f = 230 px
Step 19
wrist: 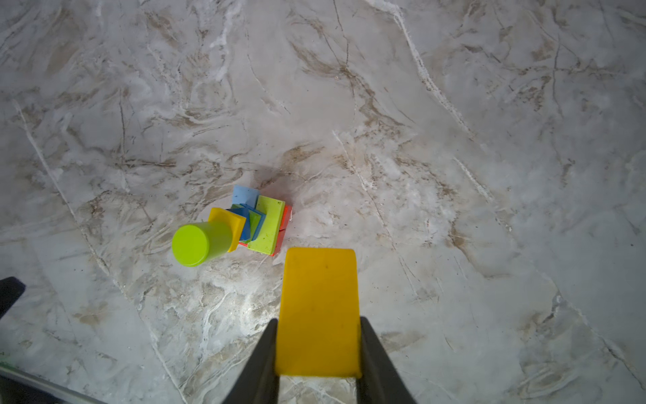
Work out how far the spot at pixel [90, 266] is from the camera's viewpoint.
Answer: 33.0cm.
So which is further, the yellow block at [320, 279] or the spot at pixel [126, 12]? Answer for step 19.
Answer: The spot at pixel [126, 12].
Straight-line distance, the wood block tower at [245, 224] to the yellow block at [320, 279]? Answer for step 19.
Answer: 15.2cm.
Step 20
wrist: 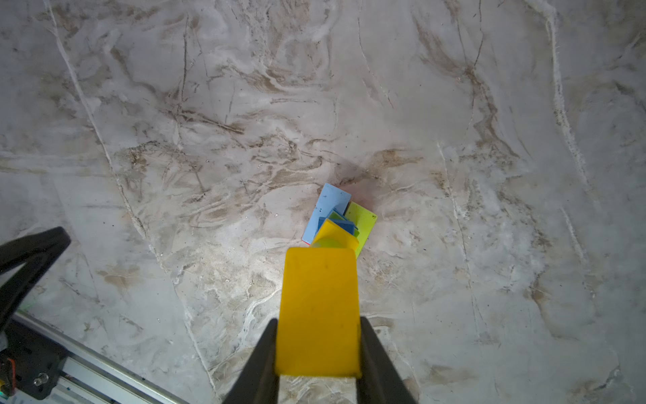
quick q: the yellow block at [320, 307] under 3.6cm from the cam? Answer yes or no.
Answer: No.
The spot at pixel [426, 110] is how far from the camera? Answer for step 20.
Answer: 25.9cm.
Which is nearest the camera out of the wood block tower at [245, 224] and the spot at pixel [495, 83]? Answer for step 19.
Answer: The wood block tower at [245, 224].
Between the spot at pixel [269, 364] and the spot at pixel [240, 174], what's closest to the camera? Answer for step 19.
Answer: The spot at pixel [269, 364].
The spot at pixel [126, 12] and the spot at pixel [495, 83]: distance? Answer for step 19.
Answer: 52.8cm.
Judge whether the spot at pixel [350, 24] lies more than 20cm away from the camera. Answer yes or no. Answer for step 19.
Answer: Yes.
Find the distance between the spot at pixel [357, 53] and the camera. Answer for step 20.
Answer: 25.8cm.
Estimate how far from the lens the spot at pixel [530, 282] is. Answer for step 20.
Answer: 26.8cm.
